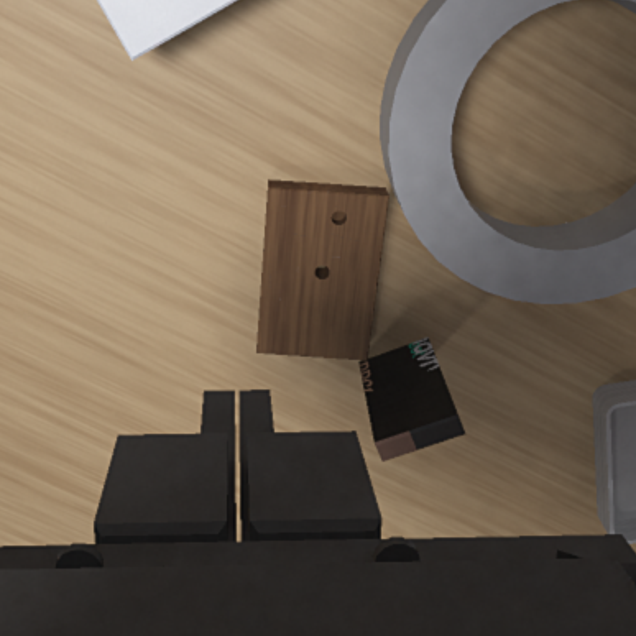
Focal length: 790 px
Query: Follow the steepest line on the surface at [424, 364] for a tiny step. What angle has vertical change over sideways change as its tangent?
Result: About 90 degrees.
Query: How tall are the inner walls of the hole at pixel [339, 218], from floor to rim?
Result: About 0.005 m.
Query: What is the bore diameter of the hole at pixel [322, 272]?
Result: About 0.005 m.
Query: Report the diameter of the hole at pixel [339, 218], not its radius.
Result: About 0.005 m.
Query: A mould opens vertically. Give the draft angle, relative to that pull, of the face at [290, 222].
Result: About 90 degrees.
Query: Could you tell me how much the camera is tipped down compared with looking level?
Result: About 65 degrees.
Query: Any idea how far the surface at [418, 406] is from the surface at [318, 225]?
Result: About 0.068 m.
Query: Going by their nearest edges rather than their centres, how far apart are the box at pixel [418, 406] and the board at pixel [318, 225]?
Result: About 0.004 m.
